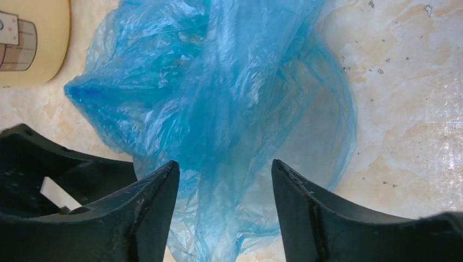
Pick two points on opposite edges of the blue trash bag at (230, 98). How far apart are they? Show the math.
Real size ≈ 16.9 cm
Edge pixels: (133, 162), (320, 39)
Size in pixels = √((320 - 133)² + (162 - 39)²) = 224 px
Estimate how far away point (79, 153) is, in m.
0.226
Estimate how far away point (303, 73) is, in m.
0.165
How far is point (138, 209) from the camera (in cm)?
8.4
